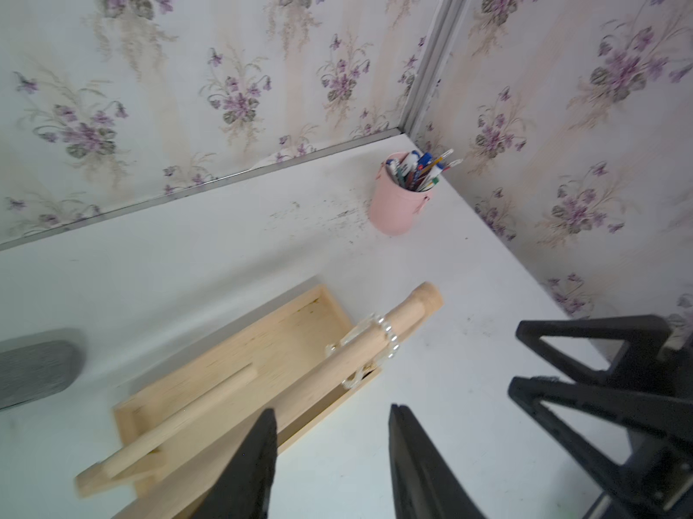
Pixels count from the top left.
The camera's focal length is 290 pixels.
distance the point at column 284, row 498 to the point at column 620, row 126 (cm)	69
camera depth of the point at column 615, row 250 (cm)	52
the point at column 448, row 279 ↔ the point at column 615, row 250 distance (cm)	28
